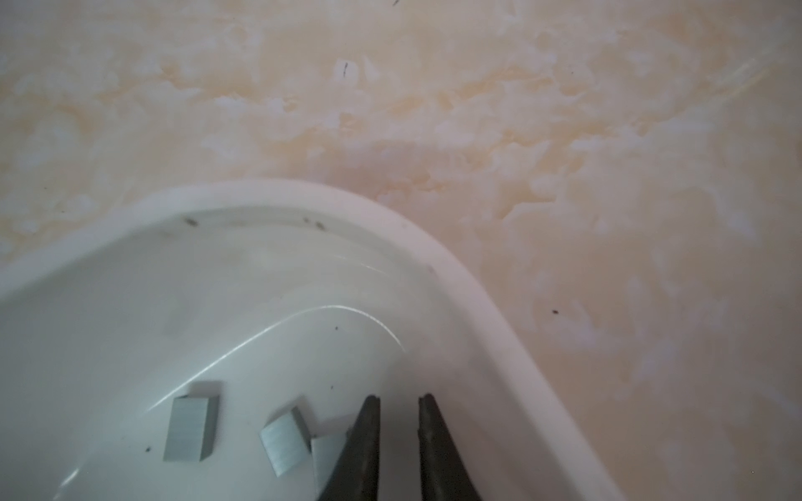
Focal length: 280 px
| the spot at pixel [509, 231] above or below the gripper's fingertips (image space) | Above |
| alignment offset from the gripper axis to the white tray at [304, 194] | Left by 0.017 m and up by 0.073 m |
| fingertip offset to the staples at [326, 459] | Left by 0.024 m, down by 0.016 m and back by 0.006 m |
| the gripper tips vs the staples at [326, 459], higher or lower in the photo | Higher |
